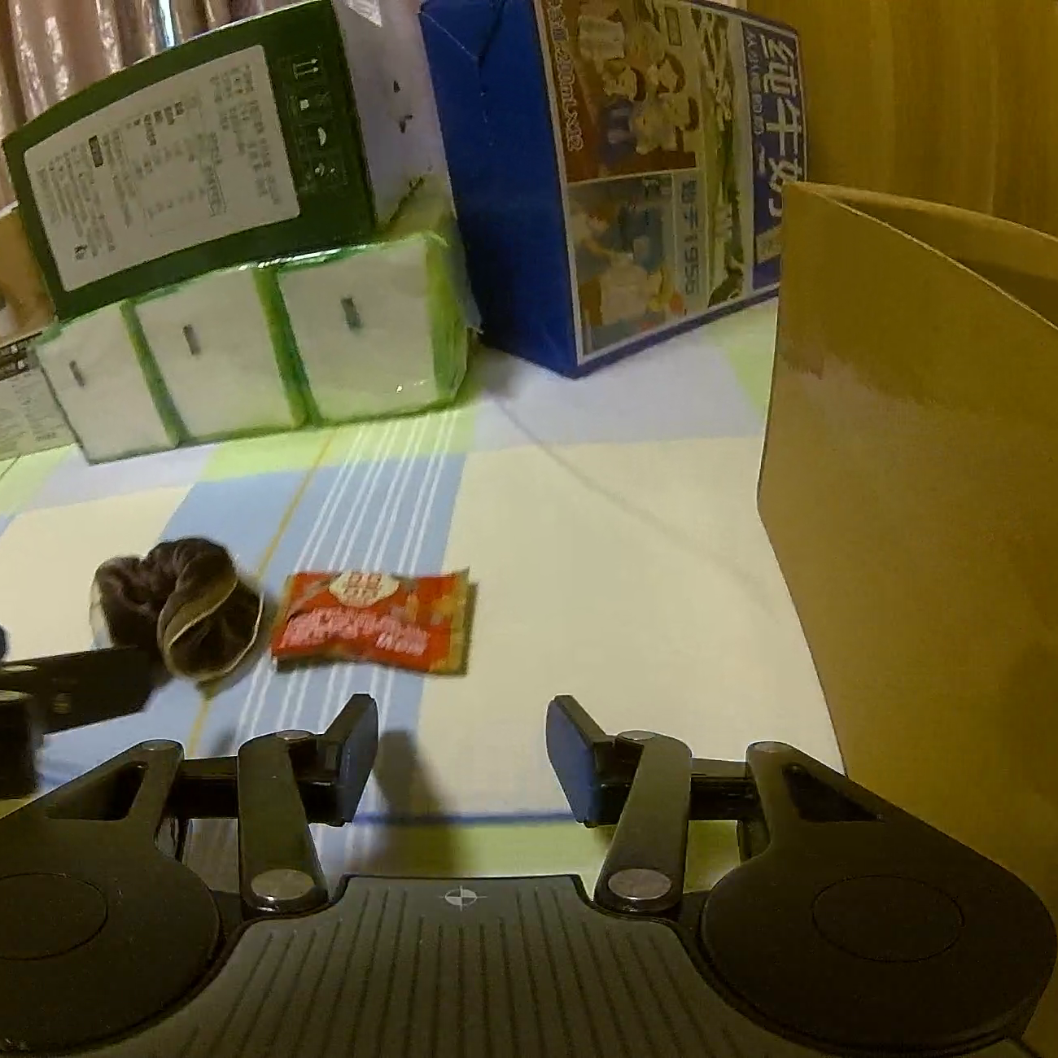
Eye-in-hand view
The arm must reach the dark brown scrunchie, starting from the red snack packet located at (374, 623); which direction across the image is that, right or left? Left.
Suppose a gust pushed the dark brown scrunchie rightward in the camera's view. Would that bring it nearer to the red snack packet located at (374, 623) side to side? Yes.
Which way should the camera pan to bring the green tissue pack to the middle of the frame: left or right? Left.
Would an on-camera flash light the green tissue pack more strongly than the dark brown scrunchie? No.
